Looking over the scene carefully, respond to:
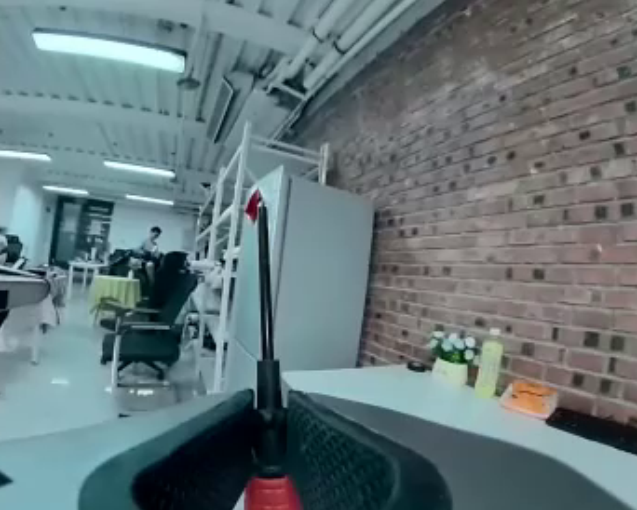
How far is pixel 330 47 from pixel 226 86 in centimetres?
104.6

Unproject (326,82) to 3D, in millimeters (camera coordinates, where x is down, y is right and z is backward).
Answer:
(-1423, 104, -2143)

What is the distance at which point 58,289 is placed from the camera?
2.541 metres

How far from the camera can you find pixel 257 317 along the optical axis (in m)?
1.181

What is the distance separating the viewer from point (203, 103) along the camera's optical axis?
2.867 metres

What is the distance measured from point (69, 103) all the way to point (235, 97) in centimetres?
231.7

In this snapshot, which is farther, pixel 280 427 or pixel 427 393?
pixel 427 393

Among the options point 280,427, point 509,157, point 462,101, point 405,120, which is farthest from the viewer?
point 405,120

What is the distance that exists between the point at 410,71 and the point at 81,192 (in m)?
5.030

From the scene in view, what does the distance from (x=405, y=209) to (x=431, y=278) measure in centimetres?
37.1

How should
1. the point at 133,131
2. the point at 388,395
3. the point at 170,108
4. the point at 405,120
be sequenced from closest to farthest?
the point at 388,395 < the point at 405,120 < the point at 170,108 < the point at 133,131

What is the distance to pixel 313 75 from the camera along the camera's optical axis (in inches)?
73.08

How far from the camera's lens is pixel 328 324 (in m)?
1.316

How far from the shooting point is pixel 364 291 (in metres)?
1.431

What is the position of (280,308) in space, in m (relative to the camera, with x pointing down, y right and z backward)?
(0.228, -0.160, -1.182)

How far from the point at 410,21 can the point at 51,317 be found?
3.431 meters

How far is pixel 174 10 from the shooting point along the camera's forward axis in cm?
137.0

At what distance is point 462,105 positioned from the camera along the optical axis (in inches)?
43.44

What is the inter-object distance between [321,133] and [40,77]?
322.6cm

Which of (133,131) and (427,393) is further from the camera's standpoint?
(133,131)

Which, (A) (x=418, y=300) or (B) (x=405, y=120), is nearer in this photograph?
(A) (x=418, y=300)

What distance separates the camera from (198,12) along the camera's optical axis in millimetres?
1449

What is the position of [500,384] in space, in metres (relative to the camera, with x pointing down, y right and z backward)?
(0.428, 0.625, -0.848)
